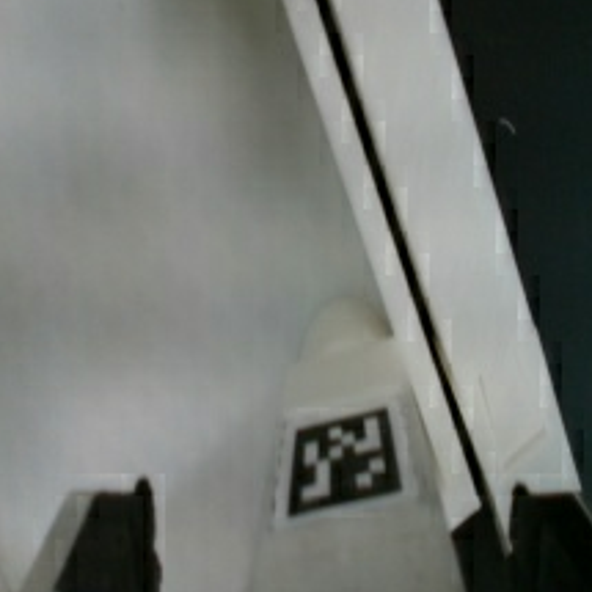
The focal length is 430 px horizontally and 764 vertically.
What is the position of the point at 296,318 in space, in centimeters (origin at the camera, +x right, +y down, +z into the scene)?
(0.0, 0.4, 14.0)

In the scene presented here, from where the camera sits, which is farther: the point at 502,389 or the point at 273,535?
the point at 502,389

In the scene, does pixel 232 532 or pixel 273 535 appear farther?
pixel 232 532

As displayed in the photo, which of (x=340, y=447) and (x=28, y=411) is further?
(x=28, y=411)

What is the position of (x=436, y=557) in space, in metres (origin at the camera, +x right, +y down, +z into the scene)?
(0.021, 0.022, 0.065)

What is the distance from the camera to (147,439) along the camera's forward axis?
0.151m

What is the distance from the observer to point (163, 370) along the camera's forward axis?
14.7 centimetres

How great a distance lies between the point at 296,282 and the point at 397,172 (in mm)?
45

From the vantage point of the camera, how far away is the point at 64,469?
0.155m

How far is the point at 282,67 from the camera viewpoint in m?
0.129

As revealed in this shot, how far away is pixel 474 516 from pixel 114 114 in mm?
137

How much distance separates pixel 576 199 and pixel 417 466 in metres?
0.085

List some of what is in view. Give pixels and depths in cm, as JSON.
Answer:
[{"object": "leg", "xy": [348, 463], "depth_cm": 8.4}]

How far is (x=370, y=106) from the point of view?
103 millimetres

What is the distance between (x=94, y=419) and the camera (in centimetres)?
15.2

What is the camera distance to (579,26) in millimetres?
121

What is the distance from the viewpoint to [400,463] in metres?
0.080

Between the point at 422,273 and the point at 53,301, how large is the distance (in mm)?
119
